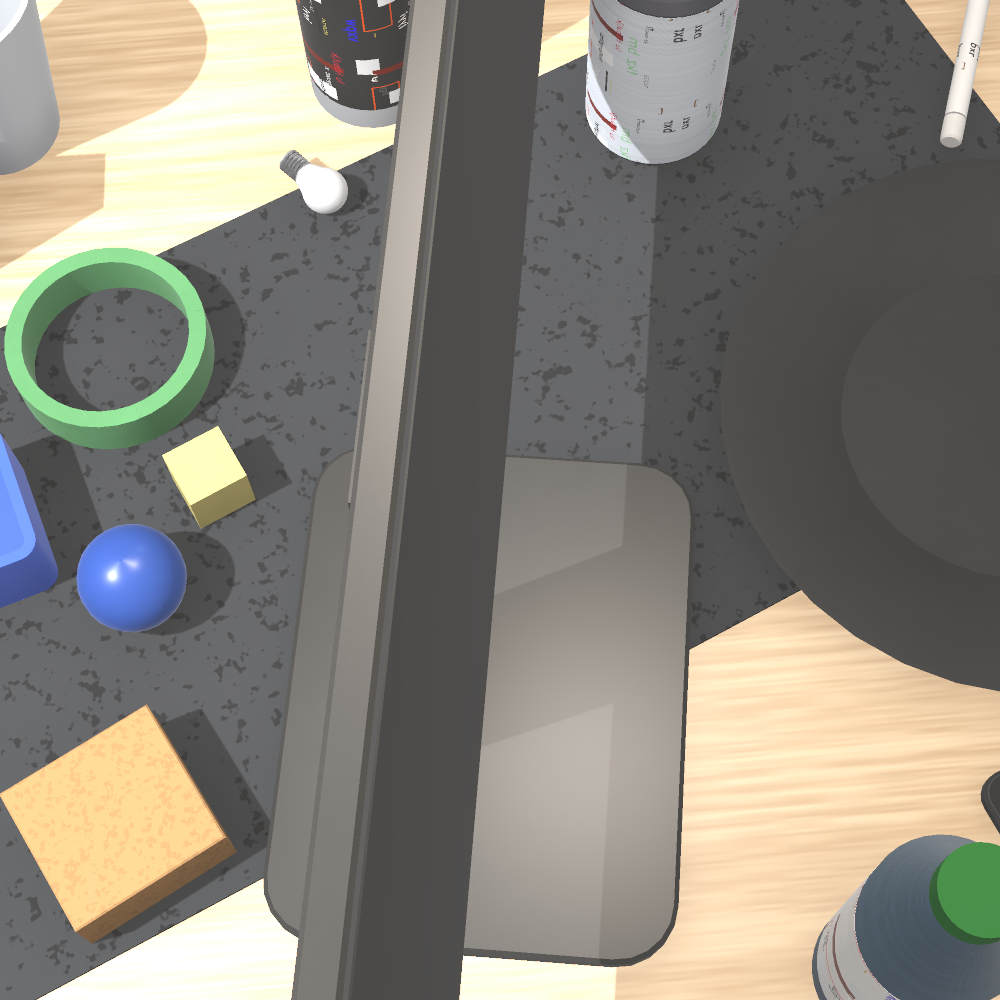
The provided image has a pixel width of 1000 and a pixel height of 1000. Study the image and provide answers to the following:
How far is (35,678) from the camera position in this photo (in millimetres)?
791

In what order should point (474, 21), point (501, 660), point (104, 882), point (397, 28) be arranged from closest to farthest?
point (474, 21), point (104, 882), point (501, 660), point (397, 28)

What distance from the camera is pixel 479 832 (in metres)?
0.75

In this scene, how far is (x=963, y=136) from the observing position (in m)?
0.89

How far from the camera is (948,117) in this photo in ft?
2.89

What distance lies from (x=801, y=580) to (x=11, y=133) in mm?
421

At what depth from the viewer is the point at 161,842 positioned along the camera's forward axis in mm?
731

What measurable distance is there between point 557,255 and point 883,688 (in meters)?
0.25

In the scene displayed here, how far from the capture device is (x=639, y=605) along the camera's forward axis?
0.79 meters

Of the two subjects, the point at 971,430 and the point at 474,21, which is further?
the point at 971,430

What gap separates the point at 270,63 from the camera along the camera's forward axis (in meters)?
0.91

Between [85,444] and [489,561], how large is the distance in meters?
0.27

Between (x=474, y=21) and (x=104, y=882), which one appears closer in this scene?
(x=474, y=21)

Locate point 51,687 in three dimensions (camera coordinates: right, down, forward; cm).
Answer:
(-19.4, 8.1, 78.9)

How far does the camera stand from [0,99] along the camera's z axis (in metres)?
0.83

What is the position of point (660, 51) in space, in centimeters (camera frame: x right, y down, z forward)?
(7.0, -19.6, 79.7)

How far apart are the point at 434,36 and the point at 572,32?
1.919ft
